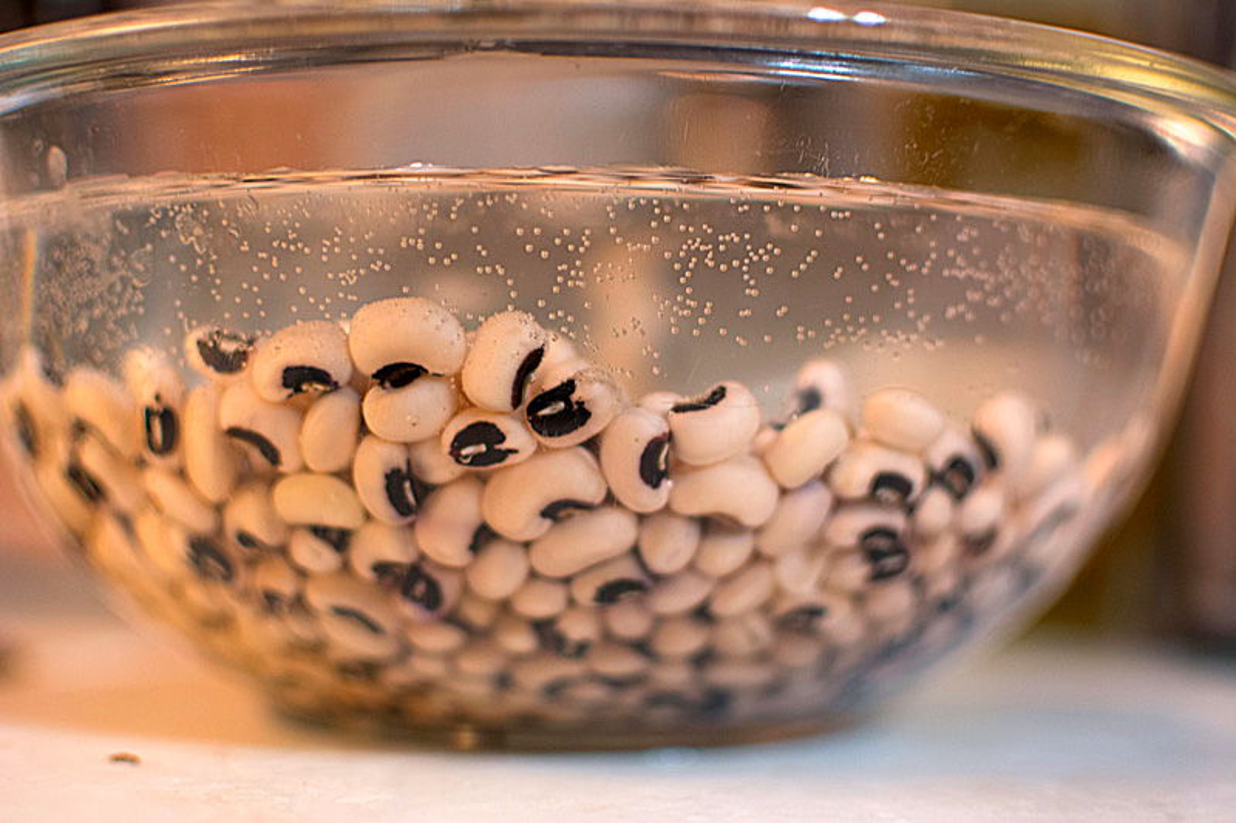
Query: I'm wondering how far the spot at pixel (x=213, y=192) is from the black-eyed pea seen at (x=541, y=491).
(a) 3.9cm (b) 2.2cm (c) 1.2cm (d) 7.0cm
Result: (a) 3.9cm
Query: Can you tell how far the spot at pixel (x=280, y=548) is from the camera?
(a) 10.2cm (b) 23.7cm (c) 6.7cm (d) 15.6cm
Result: (d) 15.6cm
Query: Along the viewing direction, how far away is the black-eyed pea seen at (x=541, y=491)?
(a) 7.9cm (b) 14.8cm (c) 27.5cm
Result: (b) 14.8cm
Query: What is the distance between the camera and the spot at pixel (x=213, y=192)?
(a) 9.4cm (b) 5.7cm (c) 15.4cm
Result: (c) 15.4cm
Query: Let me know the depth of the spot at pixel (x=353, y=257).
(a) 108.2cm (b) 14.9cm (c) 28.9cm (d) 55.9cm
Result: (b) 14.9cm
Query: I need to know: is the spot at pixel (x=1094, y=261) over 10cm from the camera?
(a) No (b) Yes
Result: (b) Yes
